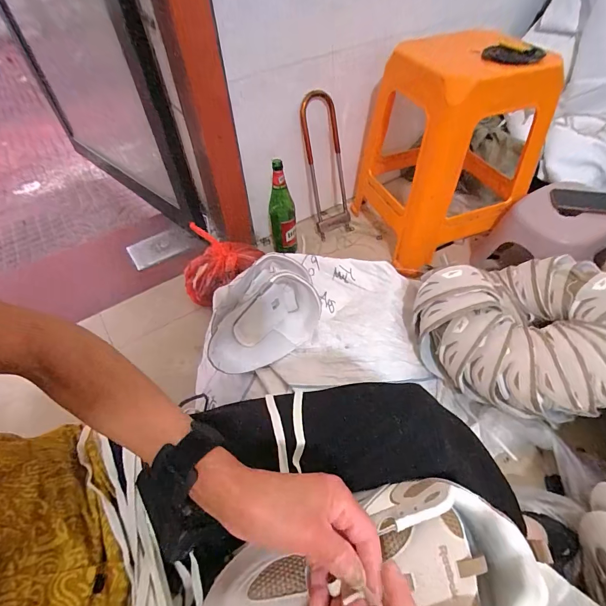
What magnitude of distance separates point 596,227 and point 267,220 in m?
0.789

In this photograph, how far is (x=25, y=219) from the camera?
47.68 inches

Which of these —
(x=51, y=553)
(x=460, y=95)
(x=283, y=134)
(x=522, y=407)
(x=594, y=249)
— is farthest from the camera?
(x=283, y=134)

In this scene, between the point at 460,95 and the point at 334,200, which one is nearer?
the point at 460,95

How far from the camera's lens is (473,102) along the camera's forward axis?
69.3cm

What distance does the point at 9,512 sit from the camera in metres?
0.238

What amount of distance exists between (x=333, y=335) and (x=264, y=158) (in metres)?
0.440

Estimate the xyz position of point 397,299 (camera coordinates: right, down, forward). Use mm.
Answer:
(201, -6, 759)

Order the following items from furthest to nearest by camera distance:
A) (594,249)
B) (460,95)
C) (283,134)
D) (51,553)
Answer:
(283,134)
(594,249)
(460,95)
(51,553)

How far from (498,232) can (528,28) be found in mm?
826

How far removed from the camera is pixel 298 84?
35.22 inches

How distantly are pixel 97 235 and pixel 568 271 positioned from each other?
1282 millimetres

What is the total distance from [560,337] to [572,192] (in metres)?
0.439

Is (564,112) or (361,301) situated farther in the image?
(564,112)

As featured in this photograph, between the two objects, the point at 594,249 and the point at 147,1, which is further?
the point at 594,249

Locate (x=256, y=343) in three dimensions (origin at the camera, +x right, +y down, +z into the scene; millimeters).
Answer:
(-90, 78, 691)

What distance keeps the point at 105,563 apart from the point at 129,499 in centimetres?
4.9

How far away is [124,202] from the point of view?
48.65 inches

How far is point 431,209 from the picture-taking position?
834 mm

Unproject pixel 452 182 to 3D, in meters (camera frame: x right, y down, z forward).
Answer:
(0.339, -0.275, 0.808)

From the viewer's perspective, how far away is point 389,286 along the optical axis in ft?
2.510

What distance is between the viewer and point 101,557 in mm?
295

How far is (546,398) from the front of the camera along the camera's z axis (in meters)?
0.573
